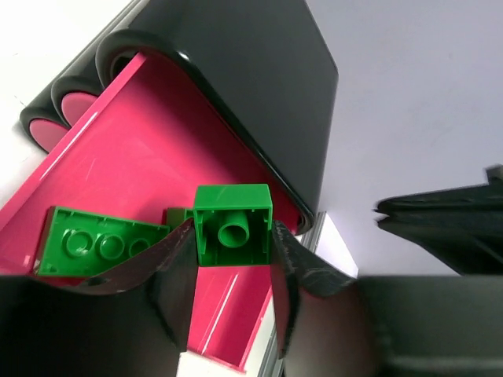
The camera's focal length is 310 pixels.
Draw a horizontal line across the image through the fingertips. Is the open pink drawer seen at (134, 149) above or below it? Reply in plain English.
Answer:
The open pink drawer seen at (134, 149) appears above the fingertips in the image.
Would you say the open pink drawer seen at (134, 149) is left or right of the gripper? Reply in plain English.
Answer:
In the photo, the open pink drawer seen at (134, 149) is found to the left of the gripper.
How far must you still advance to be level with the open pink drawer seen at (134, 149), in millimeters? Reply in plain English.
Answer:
The forward offset of the open pink drawer seen at (134, 149) from the gripper's fingertips along the approach axis is 52 mm.
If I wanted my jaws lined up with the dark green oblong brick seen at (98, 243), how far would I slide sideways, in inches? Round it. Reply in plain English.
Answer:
Centering the tool tip on the dark green oblong brick seen at (98, 243) calls for a sideways translation of 3 in left.
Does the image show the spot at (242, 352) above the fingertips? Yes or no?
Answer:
No.
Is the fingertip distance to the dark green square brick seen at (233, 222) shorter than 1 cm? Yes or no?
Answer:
no
